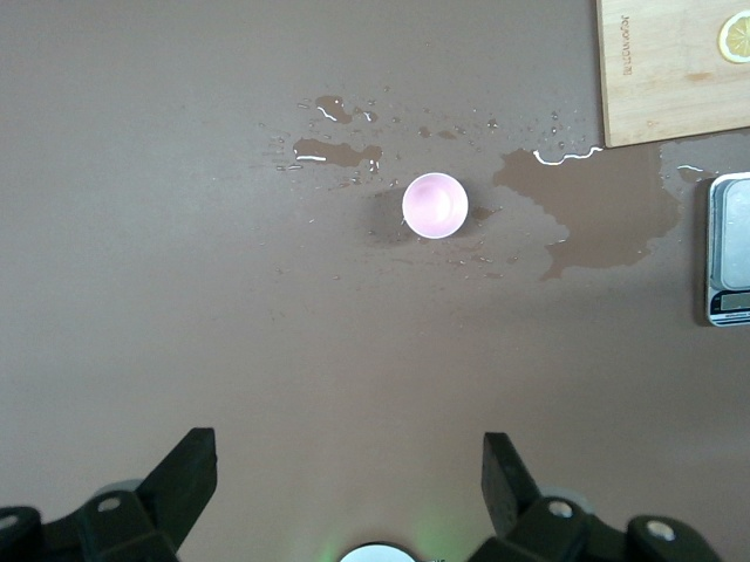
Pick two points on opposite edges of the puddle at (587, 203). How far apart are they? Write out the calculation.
Physical span ≈ 14.8 cm
Edge pixels: (580, 160), (599, 267)
Span in pixels = √((599 - 580)² + (267 - 160)²) = 109 px
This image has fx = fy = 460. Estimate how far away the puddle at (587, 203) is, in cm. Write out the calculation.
Distance = focal length × physical span / span in pixels = 460 × 14.8 / 109 = 62.5 cm
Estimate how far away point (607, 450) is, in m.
0.676
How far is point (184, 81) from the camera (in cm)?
59.3
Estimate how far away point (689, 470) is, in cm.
67.9
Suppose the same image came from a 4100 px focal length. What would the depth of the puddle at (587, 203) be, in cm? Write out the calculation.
Distance = focal length × physical span / span in pixels = 4100 × 14.8 / 109 = 556.7 cm
